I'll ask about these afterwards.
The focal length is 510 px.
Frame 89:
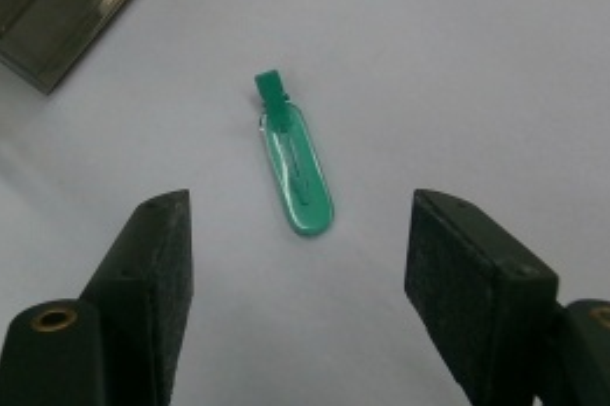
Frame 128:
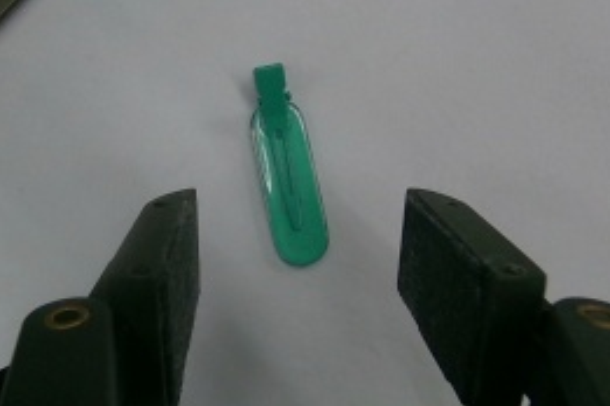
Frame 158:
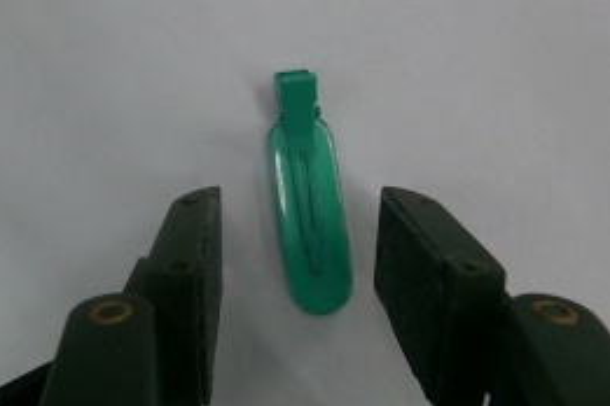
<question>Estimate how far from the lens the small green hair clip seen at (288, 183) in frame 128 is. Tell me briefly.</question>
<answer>Roughly 137 millimeters.</answer>
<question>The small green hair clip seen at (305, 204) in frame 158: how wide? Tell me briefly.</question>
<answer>I'd say 15 millimeters.</answer>
